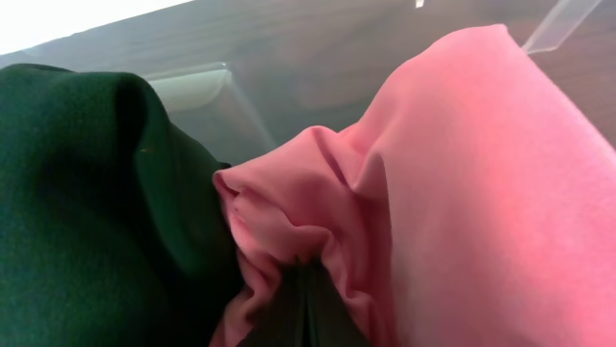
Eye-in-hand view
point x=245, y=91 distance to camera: 23.5 cm.
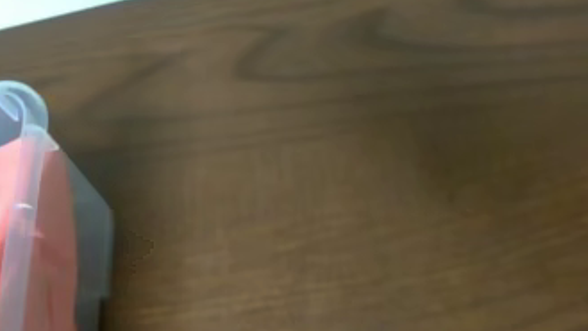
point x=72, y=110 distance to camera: 45.2 cm.
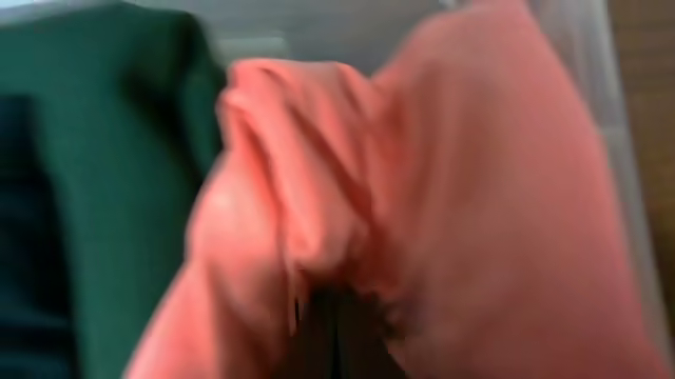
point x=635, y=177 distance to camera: 20.0 cm.
